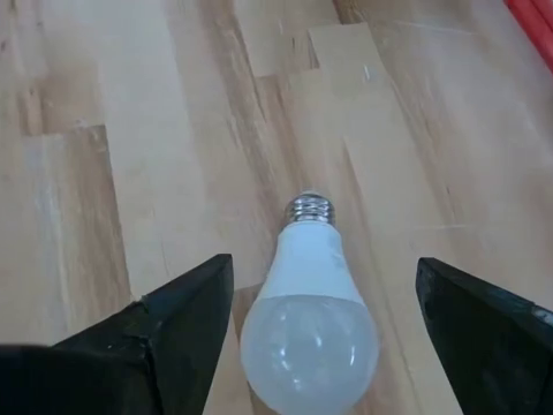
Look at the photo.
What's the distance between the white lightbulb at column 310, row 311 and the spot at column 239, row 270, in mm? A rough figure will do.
About 64 mm.

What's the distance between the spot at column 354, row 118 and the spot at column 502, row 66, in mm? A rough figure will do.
About 124 mm.

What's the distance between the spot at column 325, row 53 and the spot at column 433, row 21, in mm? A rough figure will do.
About 90 mm.

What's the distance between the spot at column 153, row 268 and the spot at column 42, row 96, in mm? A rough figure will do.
About 121 mm.

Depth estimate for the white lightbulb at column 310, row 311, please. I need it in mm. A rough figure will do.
The white lightbulb at column 310, row 311 sits about 146 mm away.

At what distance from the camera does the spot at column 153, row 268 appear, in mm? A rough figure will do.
I'd say 197 mm.

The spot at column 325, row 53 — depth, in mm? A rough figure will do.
Approximately 247 mm.

